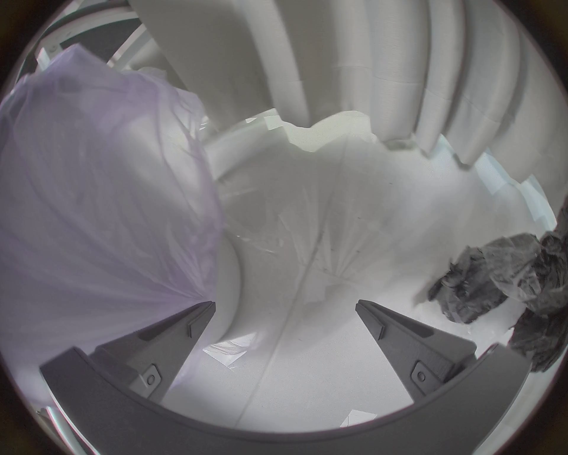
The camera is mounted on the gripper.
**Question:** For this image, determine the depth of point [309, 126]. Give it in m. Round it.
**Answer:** 0.22

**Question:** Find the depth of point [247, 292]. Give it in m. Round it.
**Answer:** 0.18

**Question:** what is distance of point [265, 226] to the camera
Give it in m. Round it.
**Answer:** 0.22

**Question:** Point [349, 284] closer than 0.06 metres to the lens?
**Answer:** Nope

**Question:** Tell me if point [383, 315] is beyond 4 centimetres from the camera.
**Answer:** Yep

